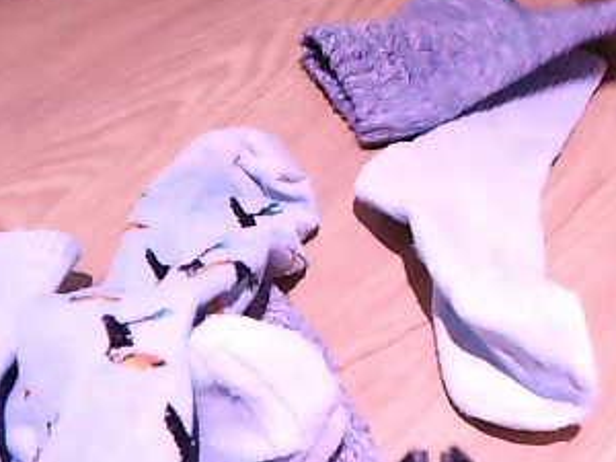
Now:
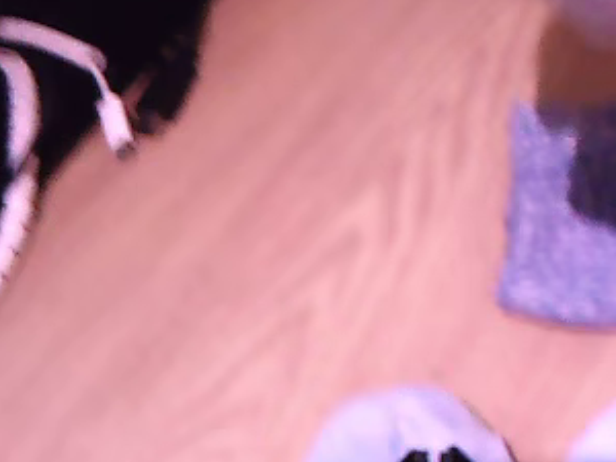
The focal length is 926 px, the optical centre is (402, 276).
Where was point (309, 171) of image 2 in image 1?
[197, 24]
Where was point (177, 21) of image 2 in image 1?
out of view
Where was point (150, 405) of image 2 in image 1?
[33, 134]
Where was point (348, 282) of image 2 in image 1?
[212, 92]
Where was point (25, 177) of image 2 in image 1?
out of view
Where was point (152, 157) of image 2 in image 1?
out of view
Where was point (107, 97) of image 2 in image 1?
out of view
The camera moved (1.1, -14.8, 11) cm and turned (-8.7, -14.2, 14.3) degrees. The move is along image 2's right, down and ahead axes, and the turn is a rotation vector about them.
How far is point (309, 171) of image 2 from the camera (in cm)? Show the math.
Same point in image 1: (197, 24)
Lens distortion: small
Without the rotation = (197, 24) rotated by (8.7, 14.2, -14.3) degrees = (349, -91)
Disparity in y = -91 - 171 = -262 px
Pixels from centre = -91 - 276 = -367 px
Depth = (focal length · move down - pixels from centre · move ahead) / disparity = (926 · (-14.8) - (-367) · 11) / (-262) = (-13704.8 - (-4037)) / (-262) = -9667.8 / (-262) = 36.9 cm
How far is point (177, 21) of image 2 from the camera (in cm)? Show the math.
Same point in image 1: out of view, so can't triangulate
Estimated depth ≈ 43.7 cm
